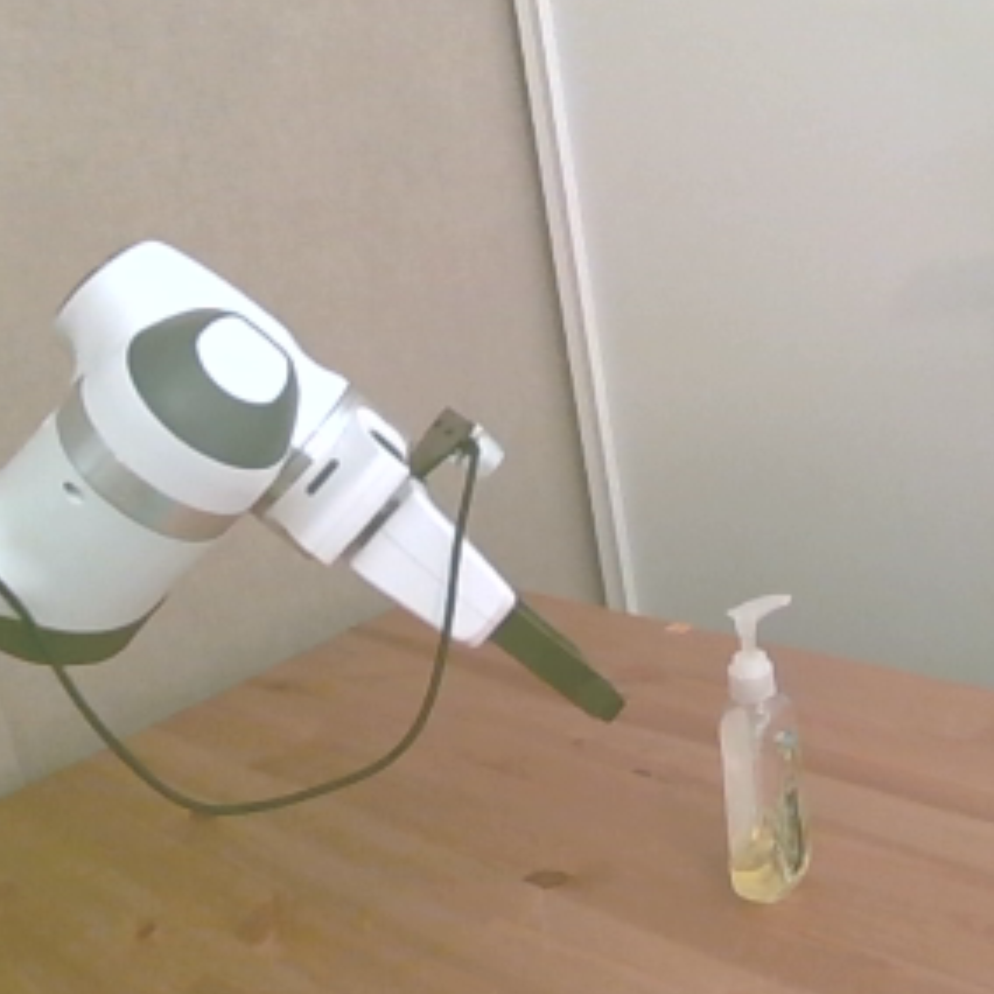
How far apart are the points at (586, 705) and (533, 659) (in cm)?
4.3
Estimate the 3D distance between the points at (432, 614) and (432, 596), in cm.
0.9
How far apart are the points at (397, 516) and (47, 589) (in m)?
0.16
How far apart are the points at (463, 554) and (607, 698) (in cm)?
13.7
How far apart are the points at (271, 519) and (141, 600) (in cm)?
8.4
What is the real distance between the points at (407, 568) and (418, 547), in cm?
1.1
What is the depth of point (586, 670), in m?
0.75
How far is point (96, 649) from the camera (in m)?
0.65
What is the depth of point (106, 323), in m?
0.65
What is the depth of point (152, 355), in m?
0.61
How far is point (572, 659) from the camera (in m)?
0.74
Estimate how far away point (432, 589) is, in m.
0.67
